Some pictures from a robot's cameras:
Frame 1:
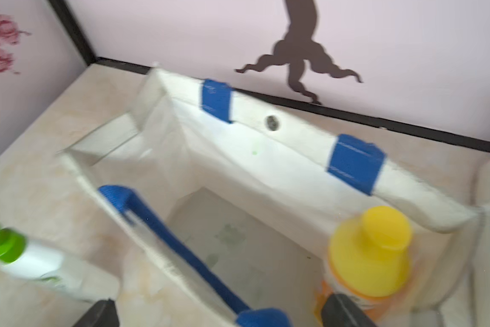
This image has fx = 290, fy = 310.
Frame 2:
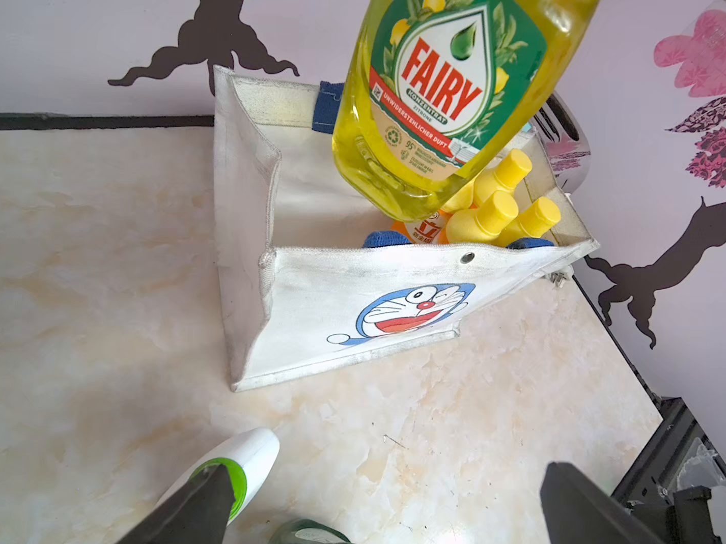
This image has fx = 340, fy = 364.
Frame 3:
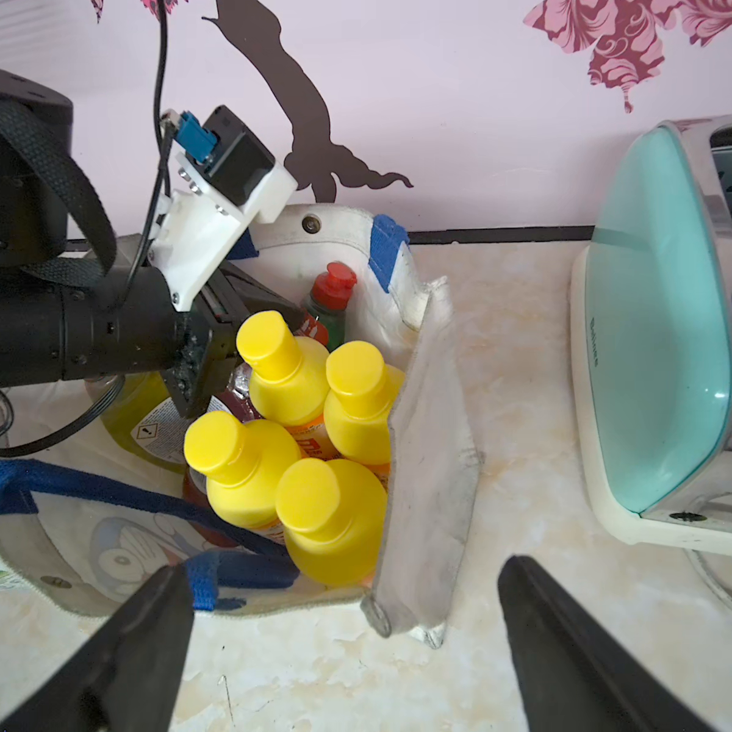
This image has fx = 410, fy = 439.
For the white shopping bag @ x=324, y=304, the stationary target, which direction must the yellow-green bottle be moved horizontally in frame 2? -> left
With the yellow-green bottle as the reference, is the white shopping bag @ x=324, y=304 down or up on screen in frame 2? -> down
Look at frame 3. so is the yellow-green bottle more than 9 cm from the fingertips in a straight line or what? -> no
